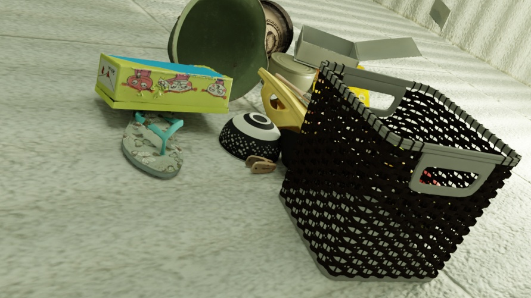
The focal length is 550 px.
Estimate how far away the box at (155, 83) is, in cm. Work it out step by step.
Edge pixels: (96, 80), (229, 95)
Actual size across the line of sight ~ 24.6 cm
Apparent size = sqrt((229 - 96)**2 + (95 - 80)**2) = 134 px
Distance = focal length * actual size / apparent size = 550 * 24.6 / 134 = 101.0 cm
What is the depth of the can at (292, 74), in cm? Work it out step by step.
Edge pixels: (269, 58), (313, 82)
Actual size across the line of sight ~ 12.8 cm
Apparent size = sqrt((313 - 269)**2 + (82 - 58)**2) = 50 px
Distance = focal length * actual size / apparent size = 550 * 12.8 / 50 = 140.8 cm
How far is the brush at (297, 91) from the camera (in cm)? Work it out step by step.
Edge pixels: (276, 72), (309, 105)
Actual size across the line of sight ~ 9.9 cm
Apparent size = sqrt((309 - 276)**2 + (105 - 72)**2) = 47 px
Distance = focal length * actual size / apparent size = 550 * 9.9 / 47 = 115.9 cm
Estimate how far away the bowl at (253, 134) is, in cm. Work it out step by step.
Edge pixels: (218, 137), (280, 137)
Actual size across the line of sight ~ 11.6 cm
Apparent size = 280 - 218 = 62 px
Distance = focal length * actual size / apparent size = 550 * 11.6 / 62 = 102.9 cm
